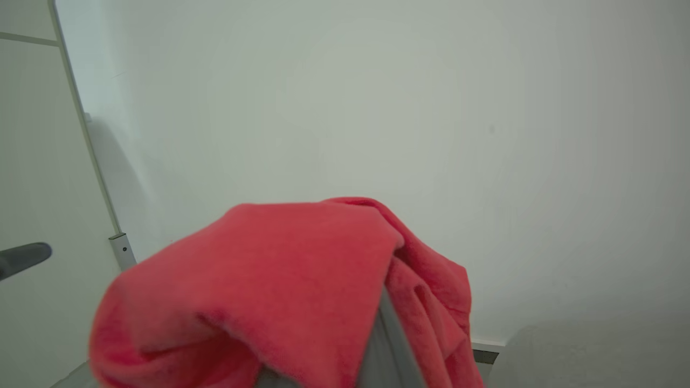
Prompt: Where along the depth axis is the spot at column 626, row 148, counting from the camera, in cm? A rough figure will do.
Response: 43 centimetres, roughly.

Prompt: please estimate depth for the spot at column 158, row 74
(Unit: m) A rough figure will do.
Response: Around 0.65 metres.

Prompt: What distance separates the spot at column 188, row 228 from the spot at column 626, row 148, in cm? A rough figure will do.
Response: 105 centimetres or so.

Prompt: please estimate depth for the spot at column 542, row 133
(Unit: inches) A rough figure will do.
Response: Approximately 18 inches.

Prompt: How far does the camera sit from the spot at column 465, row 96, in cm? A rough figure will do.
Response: 48 centimetres.

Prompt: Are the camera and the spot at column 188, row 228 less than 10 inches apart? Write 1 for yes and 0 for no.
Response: 0

